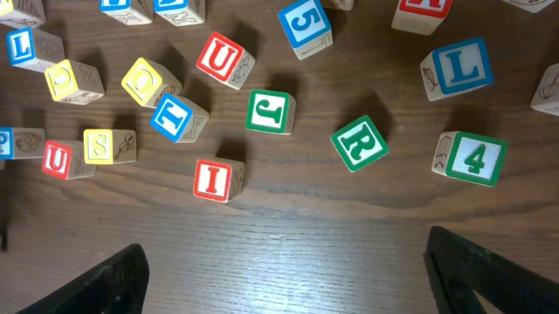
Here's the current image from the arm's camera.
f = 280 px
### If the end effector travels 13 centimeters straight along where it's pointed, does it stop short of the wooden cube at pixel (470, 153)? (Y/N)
N

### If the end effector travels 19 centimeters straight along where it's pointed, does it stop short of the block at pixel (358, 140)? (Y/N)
N

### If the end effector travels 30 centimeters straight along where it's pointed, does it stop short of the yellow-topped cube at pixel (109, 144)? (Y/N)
N

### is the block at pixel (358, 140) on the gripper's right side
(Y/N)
Y

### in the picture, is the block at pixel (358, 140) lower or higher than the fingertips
Higher

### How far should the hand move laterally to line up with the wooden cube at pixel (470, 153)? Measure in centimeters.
Right by 12.2 centimeters

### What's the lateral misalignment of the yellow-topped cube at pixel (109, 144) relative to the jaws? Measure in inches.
Left by 5.6 inches

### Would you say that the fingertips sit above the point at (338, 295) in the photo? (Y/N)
Y

